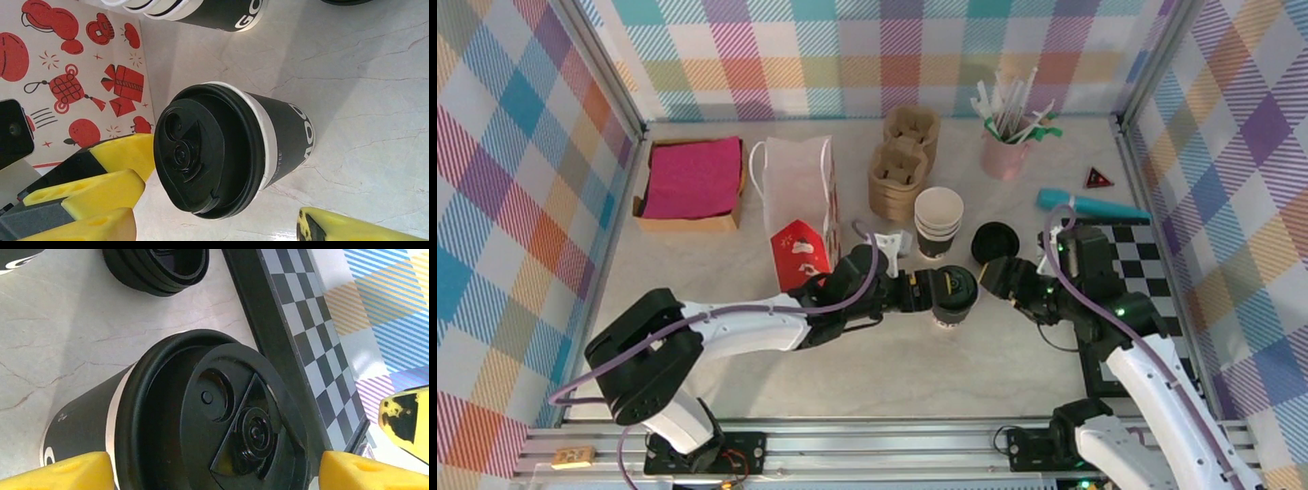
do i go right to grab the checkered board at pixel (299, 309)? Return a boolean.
true
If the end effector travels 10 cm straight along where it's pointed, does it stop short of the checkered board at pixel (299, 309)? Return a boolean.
true
